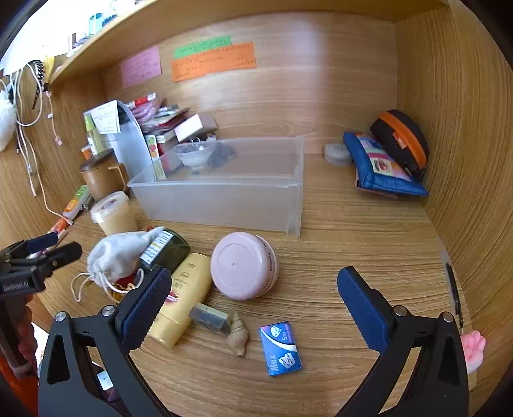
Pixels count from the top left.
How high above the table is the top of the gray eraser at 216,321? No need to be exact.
It reaches 1 inch.

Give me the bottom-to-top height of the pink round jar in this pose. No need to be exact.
Its top is 2 inches up.

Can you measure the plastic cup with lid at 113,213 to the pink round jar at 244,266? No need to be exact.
Roughly 8 inches.

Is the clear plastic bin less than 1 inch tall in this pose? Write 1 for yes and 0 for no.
0

